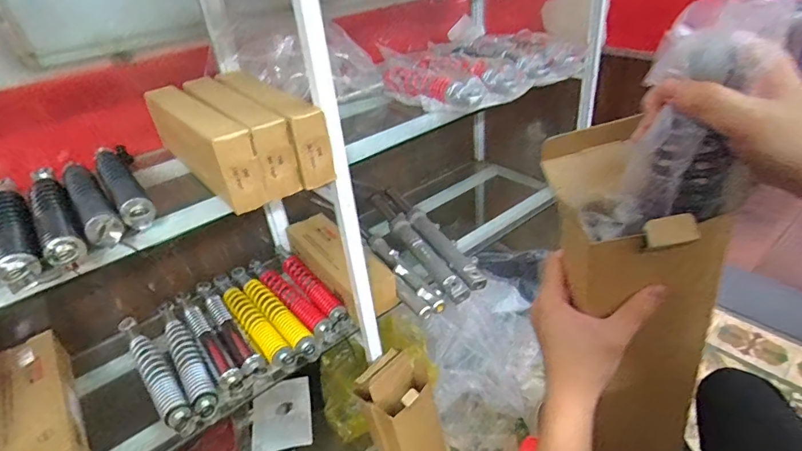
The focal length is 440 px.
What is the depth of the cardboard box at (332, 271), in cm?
102.2
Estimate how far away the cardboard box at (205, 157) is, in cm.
72.7
